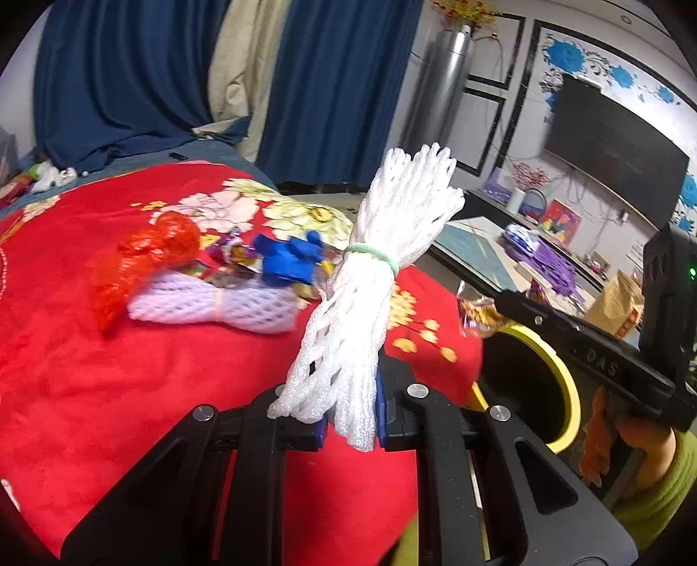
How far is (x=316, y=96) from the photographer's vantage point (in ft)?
5.101

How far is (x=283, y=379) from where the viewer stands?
186 millimetres

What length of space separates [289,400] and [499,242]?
1.218 m

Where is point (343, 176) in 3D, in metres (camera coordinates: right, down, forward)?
(-0.041, -0.854, 2.173)

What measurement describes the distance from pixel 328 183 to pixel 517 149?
5.426ft

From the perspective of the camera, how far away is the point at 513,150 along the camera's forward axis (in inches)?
69.55

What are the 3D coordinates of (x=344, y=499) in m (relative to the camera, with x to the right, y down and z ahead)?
(-0.002, 0.136, 0.122)

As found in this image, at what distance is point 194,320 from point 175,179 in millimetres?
396

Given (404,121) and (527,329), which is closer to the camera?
(527,329)

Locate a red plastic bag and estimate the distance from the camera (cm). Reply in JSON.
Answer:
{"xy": [143, 257], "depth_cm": 16.9}

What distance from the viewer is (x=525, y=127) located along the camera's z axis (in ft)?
5.281

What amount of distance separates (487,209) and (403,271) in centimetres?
173.4

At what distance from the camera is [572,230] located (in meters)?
1.512

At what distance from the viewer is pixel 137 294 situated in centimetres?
17.1

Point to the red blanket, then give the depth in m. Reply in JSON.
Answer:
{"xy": [130, 392], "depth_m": 0.132}

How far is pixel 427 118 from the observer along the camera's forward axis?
1932 mm

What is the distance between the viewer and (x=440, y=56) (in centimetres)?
161.4

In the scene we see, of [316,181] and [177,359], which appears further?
[316,181]

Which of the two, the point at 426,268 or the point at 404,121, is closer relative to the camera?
the point at 426,268
